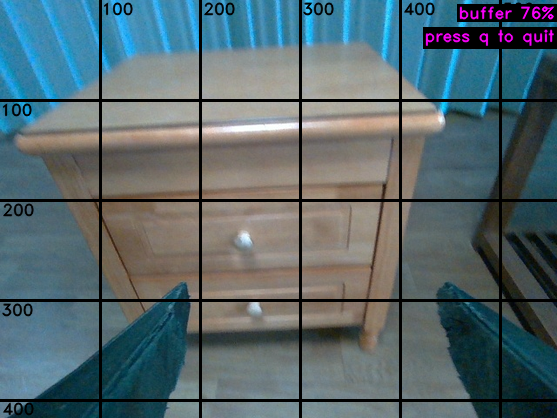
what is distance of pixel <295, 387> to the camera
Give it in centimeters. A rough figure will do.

64

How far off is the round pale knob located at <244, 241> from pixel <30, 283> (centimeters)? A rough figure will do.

74

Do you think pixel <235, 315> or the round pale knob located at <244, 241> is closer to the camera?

round pale knob located at <244, 241>

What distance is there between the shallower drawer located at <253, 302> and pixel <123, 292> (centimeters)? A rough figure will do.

21

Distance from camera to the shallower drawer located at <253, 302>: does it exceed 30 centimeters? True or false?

True.

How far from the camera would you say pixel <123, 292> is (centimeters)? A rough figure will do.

55

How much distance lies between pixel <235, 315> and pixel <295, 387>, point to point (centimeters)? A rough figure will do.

19

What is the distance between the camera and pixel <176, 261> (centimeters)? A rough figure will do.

51

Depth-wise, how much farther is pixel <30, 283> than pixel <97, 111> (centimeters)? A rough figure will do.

45

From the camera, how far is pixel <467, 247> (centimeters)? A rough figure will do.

93

